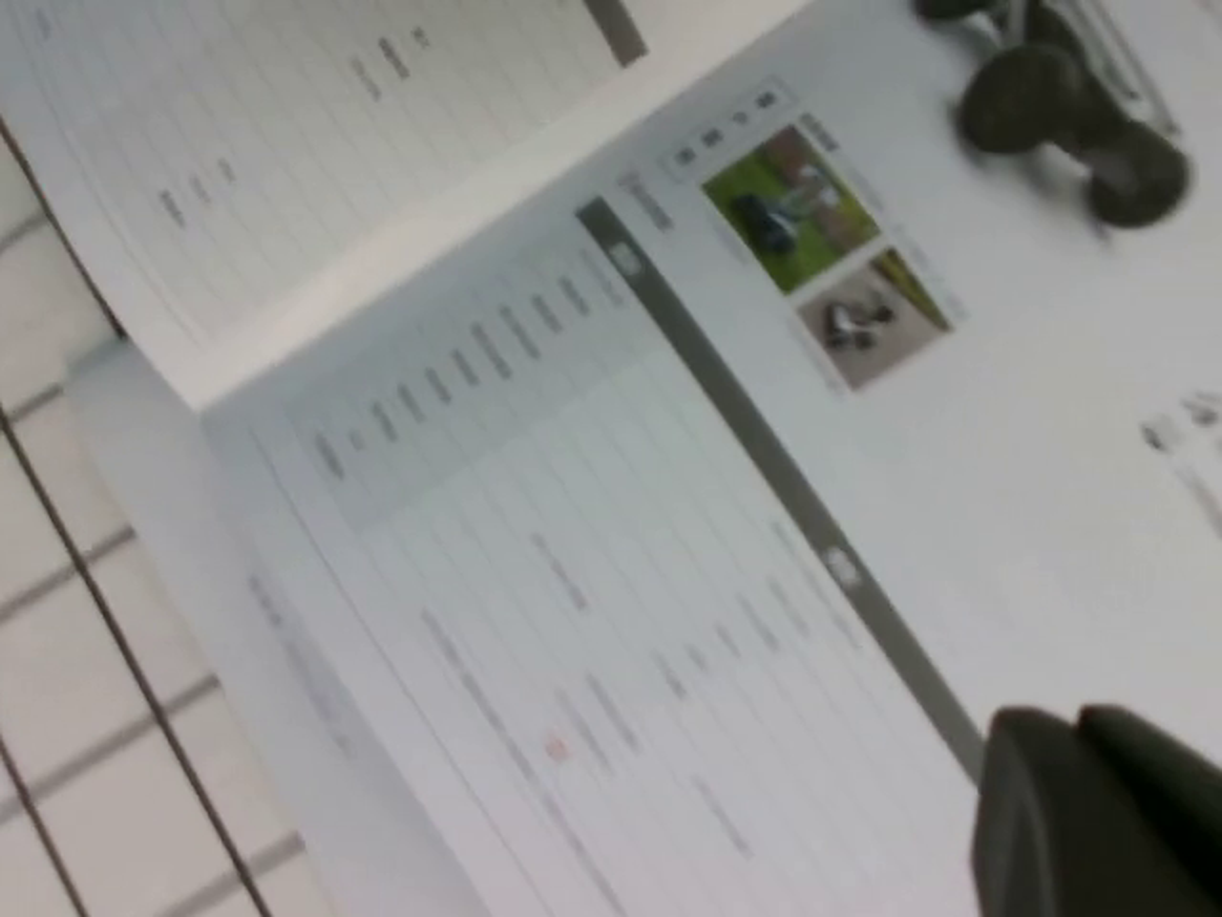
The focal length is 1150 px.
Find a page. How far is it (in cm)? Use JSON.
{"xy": [642, 715], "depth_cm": 27.5}
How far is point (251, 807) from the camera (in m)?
0.289
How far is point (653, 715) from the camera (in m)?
0.274
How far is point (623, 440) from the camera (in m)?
0.282
